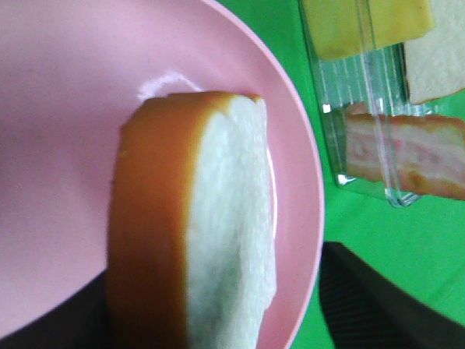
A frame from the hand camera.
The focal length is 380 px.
To narrow the gap between the bread slice at pixel (168, 261) and the bacon strip at pixel (436, 163) by nudging only the bacon strip at pixel (436, 163), which side of the bacon strip at pixel (436, 163) do you touch, right or left, in the camera's view?
Right
Viewing this photo the right way up, on which side of the bacon strip at pixel (436, 163) does the bread slice at pixel (168, 261) appear: right or left?
Left
